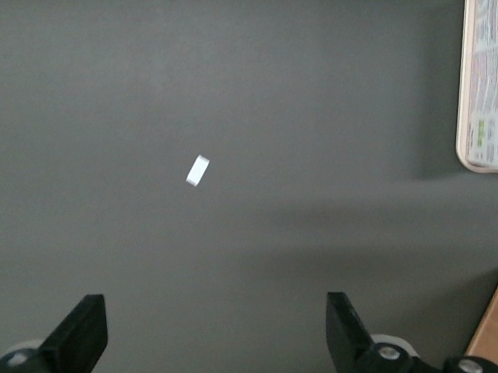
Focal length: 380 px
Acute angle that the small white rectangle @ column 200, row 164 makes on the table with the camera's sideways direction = 62 degrees
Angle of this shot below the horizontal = 80 degrees
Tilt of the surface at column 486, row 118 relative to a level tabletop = 89 degrees
